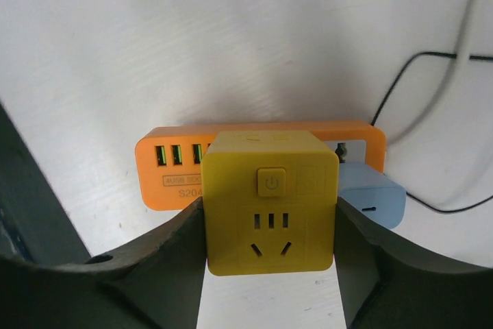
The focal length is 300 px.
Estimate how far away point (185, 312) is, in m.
0.10
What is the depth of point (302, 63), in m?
0.21
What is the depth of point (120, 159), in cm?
24.3
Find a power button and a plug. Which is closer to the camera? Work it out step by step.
Power button: at (271, 176), depth: about 12.1 cm
Plug: at (372, 193), depth: about 15.2 cm
Depths: 12.1 < 15.2
Closer to the camera: power button
